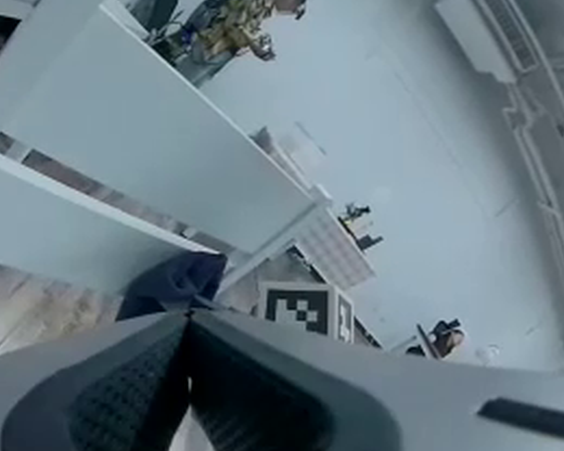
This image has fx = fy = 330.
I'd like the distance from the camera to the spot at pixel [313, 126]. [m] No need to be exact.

3.2 m

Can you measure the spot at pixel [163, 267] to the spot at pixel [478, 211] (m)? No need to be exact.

4.2 m

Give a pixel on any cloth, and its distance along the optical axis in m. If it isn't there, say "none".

[165, 282], 0.3 m

